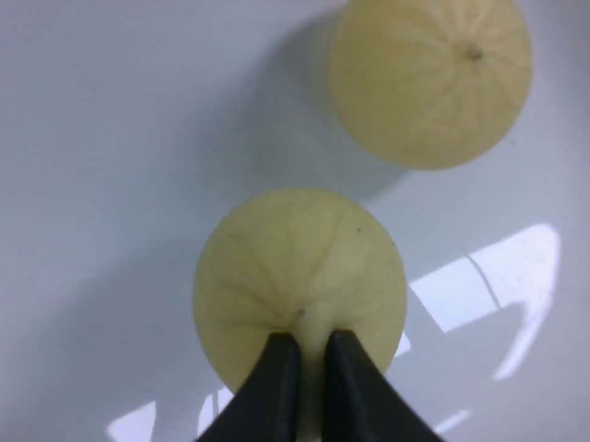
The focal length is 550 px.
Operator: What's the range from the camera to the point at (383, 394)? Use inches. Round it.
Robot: ~3 inches.
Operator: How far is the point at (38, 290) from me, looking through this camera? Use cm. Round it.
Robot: ~18 centimetres.
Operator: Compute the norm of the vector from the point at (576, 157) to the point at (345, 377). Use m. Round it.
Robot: ~0.13 metres.
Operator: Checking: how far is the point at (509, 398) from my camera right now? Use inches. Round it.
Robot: ~8 inches.
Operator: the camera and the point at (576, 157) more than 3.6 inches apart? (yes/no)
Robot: Yes.
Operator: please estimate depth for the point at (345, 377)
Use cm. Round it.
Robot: ~9 centimetres.
